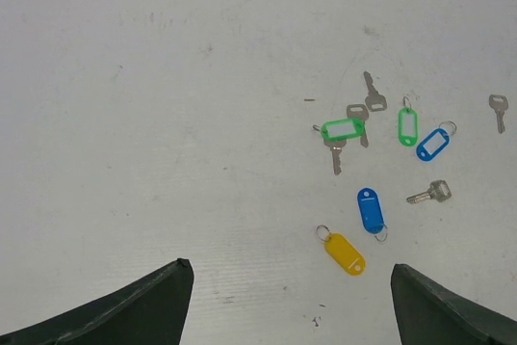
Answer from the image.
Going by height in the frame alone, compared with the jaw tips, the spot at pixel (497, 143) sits higher.
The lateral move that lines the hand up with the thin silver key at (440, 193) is 15cm right.
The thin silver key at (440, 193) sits 41cm from the camera.
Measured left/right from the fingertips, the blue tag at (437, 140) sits 15cm right.
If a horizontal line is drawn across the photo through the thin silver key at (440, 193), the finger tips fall below it.
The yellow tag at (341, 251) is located 23cm from the end effector's fingertips.
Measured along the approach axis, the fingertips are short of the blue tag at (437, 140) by 27cm.
